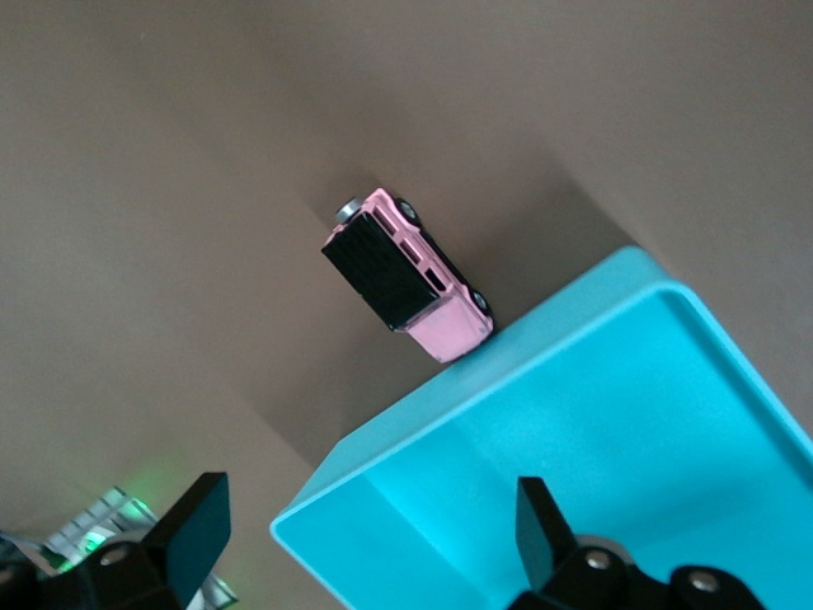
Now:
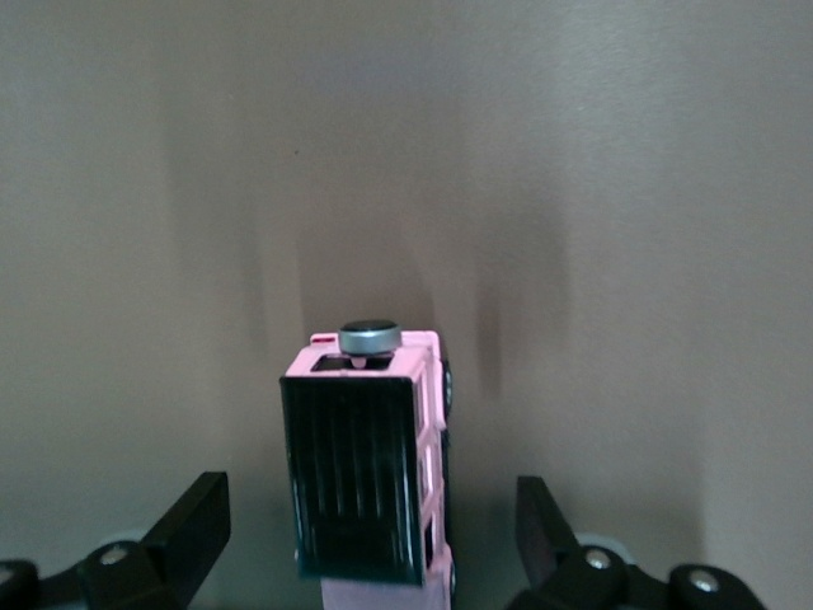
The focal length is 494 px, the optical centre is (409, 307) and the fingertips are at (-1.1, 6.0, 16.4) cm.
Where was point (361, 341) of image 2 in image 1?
[345, 212]
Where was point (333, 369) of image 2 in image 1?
[339, 232]
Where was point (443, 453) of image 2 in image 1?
[430, 243]
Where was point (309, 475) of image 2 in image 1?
[359, 282]
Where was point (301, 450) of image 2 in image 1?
[349, 274]
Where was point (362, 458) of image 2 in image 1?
[372, 258]
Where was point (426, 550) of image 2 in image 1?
[432, 282]
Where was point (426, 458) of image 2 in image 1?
[406, 244]
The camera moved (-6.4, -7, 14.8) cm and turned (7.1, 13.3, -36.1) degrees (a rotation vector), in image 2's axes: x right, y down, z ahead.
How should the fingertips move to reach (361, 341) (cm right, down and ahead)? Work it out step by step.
Same point in image 1: (345, 212)
Lens distortion: small
Corrected for the turn = (345, 212) rotated by (-7.1, -13.3, 36.1) degrees = (286, 213)
Parallax in y = 213 − 341 = -128 px
Pixels from centre = 213 − 307 = -94 px
Depth = (focal length × move down − pixels from centre × move ahead) / parallax = (494 × (-7) − (-94) × 14.8) / (-128) = (-3458 − (-1391.2)) / (-128) = -2066.8 / (-128) = 16.1 cm
Right of the camera = (x − centre x) × depth / focal length = (361 − 409) × 16.1 / 494 = -1.6 cm
Down from the camera = (y − centre y) × depth / focal length = (341 − 307) × 16.1 / 494 = 1.1 cm
From the fingertips = (right, down, depth) − fingertips = (-1.6, 1.1, 16.1) − (-1.1, 6.0, 16.4) = (-0.5, -4.9, -0.3) cm
Between the fingers? no
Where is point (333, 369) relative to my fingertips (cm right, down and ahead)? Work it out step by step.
Same point in image 1: (339, 232)
Lens distortion: small
Corrected for the turn = (339, 232) rotated by (-7.1, -13.3, 36.1) degrees = (268, 224)
Parallax in y = 224 − 369 = -145 px
Pixels from centre = 224 − 307 = -83 px
Depth = (focal length × move down − pixels from centre × move ahead) / parallax = (494 × (-7) − (-83) × 14.8) / (-145) = (-3458 − (-1228.4)) / (-145) = -2229.6 / (-145) = 15.4 cm
Right of the camera = (x − centre x) × depth / focal length = (333 − 409) × 15.4 / 494 = -2.4 cm
Down from the camera = (y − centre y) × depth / focal length = (369 − 307) × 15.4 / 494 = 1.9 cm
From the fingertips = (right, down, depth) − fingertips = (-2.4, 1.9, 15.4) − (-1.1, 6.0, 16.4) = (-1.3, -4.1, -1.0) cm
Between the fingers? no
